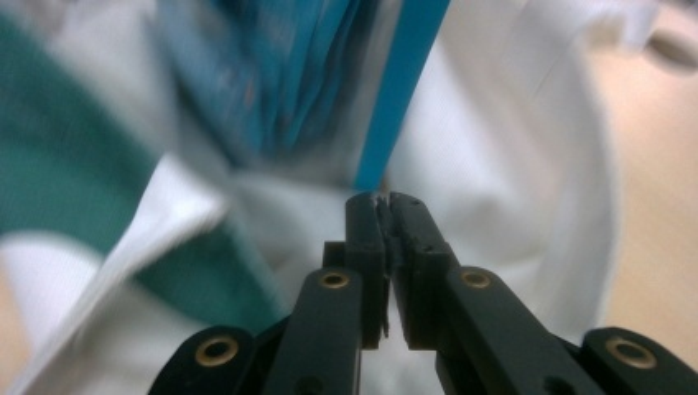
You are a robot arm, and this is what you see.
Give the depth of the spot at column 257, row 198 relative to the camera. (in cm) 17.4
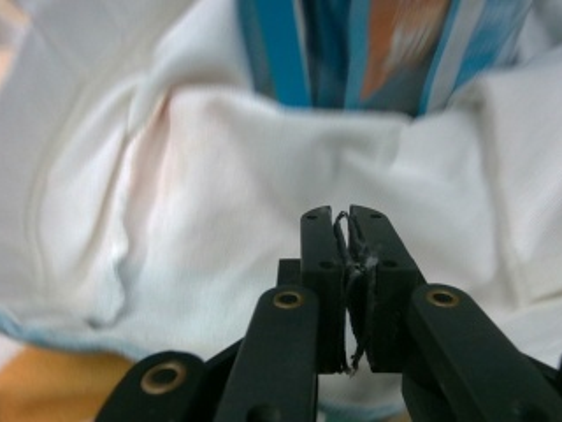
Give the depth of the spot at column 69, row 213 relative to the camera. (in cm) 19.9
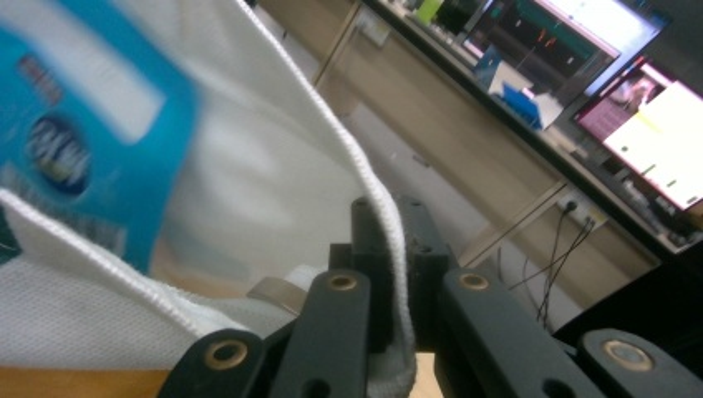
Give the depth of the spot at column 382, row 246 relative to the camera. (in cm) 8.1
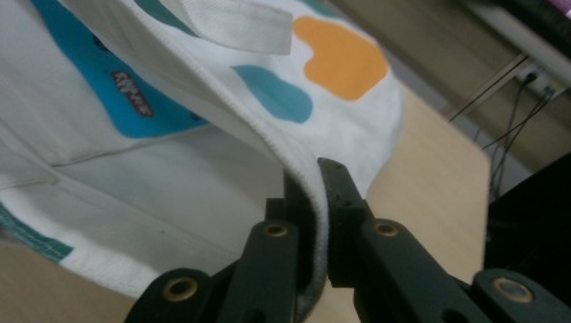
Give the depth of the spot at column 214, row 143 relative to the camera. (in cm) 21.9
